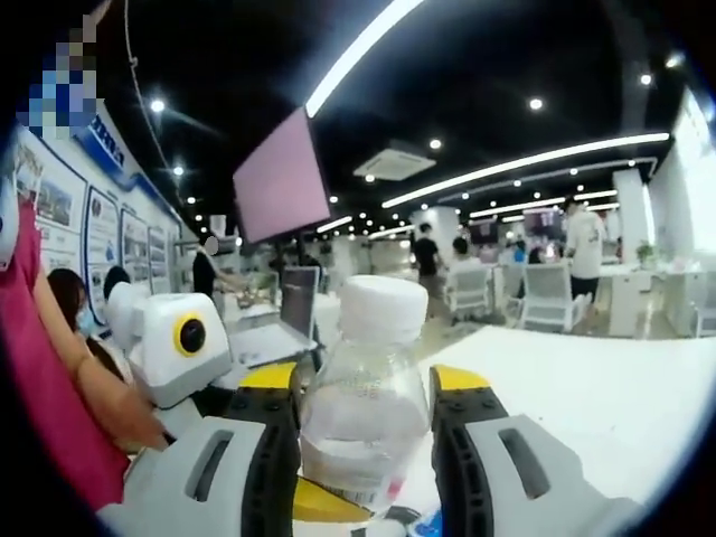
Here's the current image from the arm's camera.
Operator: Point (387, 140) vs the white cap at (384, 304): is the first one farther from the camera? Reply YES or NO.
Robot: YES
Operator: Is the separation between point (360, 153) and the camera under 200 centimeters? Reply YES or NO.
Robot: NO
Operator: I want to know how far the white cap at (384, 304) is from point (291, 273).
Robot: 872 millimeters
